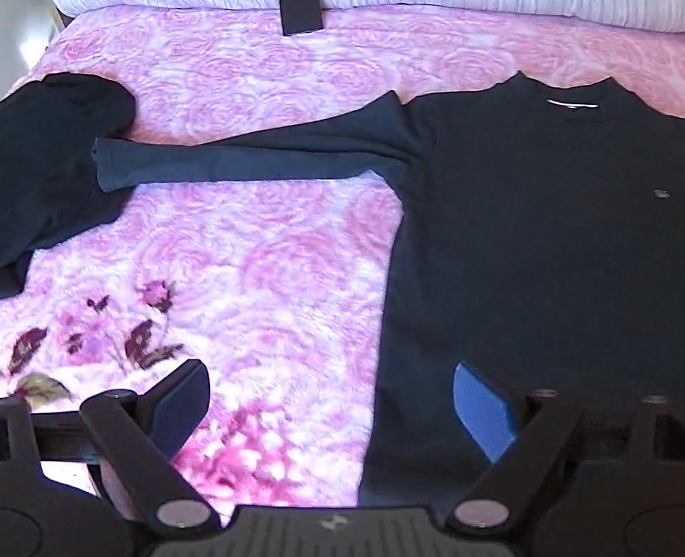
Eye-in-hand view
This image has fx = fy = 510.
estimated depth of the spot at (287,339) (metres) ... 0.42
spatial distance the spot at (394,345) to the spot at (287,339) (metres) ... 0.09
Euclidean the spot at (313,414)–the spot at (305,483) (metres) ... 0.05
